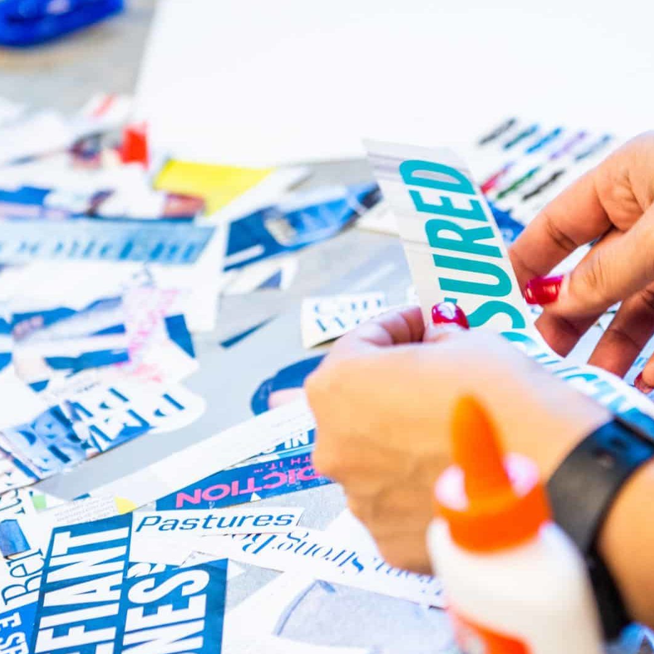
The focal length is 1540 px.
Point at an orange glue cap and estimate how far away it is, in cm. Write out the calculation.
Location: (488, 487)
Edge pixels: (459, 400), (506, 546)
Size in the image = √((506 − 459)² + (546 − 400)²) = 153 px
Real size ≈ 3.2 cm
Distance = focal length × real size ÷ size in the image = 1540 × 3.2 ÷ 153 = 32.2 cm
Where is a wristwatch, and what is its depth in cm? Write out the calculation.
Location: (598, 495)
Edge pixels: (604, 638), (625, 414)
Size in the image = √((625 − 604)² + (638 − 414)²) = 225 px
Real size ≈ 5.2 cm
Distance = focal length × real size ÷ size in the image = 1540 × 5.2 ÷ 225 = 35.6 cm
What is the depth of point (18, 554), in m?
0.490
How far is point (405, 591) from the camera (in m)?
0.446
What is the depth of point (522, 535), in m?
0.324
